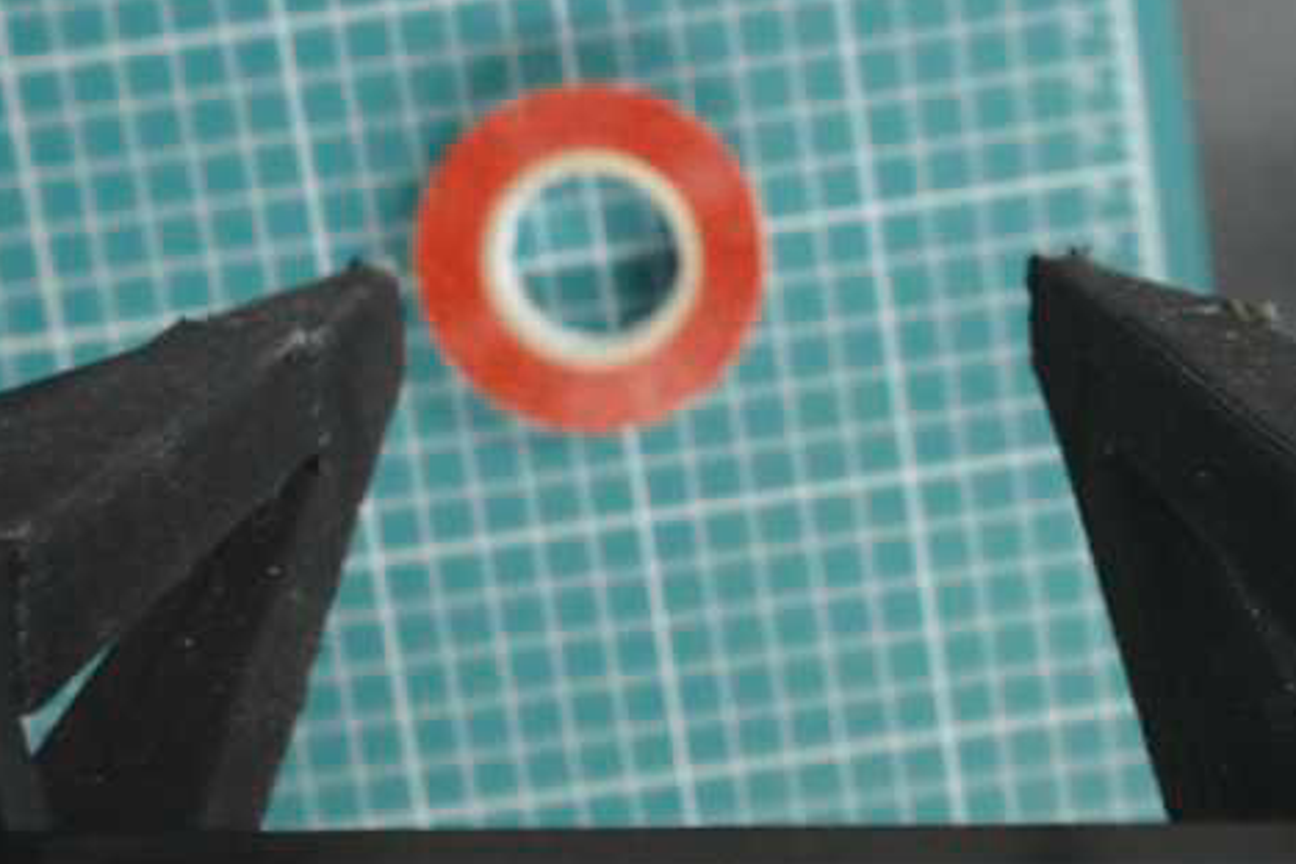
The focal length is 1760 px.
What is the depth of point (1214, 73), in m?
0.33
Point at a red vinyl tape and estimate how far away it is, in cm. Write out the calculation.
Position in the image: (566, 378)
Edges: (416, 257), (762, 257)
Size in the image = 762 − 416 = 346 px
Physical size ≈ 6.0 cm
Distance from the camera = focal length × physical size / size in the image = 1760 × 6.0 / 346 = 30.5 cm
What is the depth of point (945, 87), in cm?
32.3
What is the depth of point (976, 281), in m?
0.33
